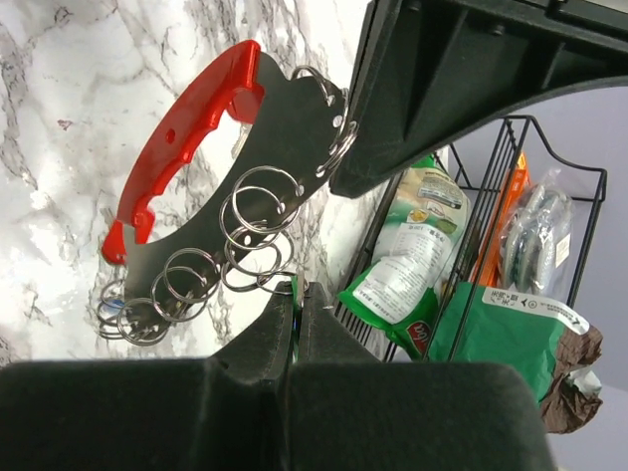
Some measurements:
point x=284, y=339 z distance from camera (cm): 9
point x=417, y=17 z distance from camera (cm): 13
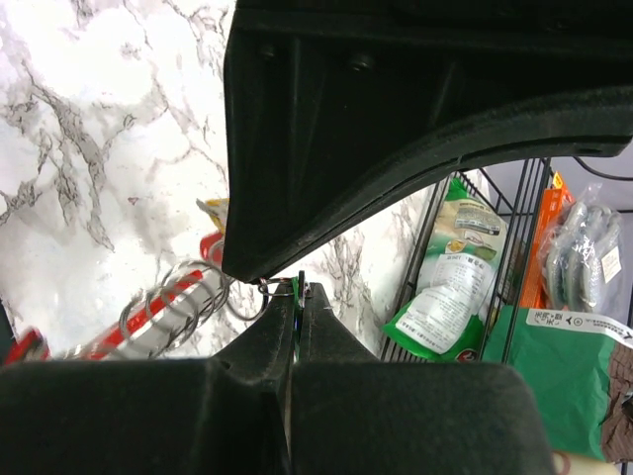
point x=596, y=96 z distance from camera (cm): 7
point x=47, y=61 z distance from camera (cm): 30
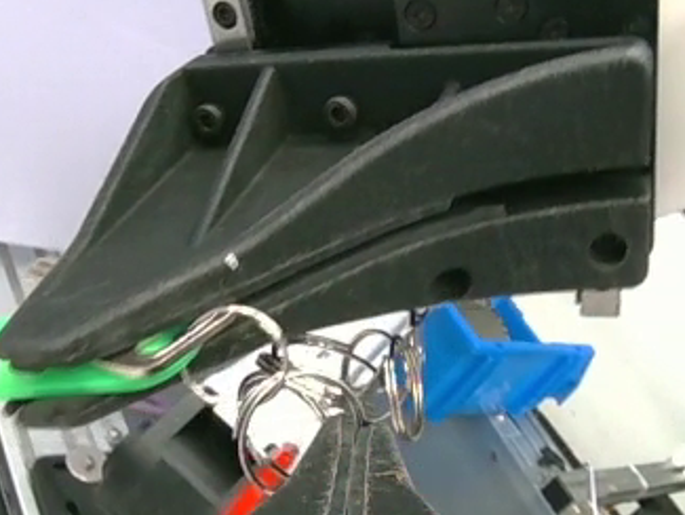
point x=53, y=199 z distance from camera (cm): 66
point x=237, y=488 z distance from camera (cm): 40
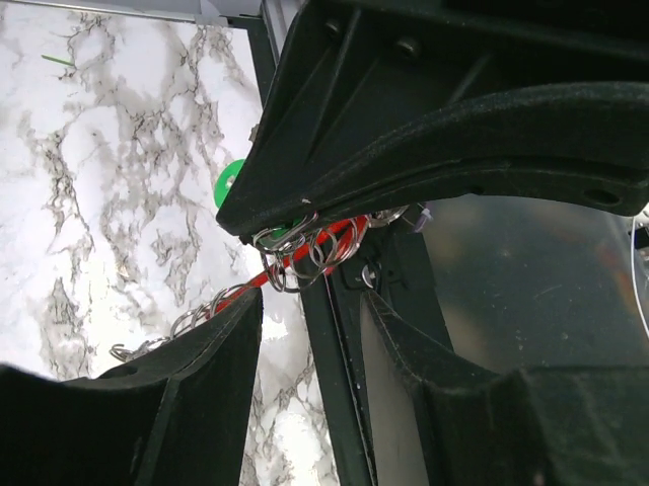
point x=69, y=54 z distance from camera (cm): 40
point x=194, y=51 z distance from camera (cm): 45
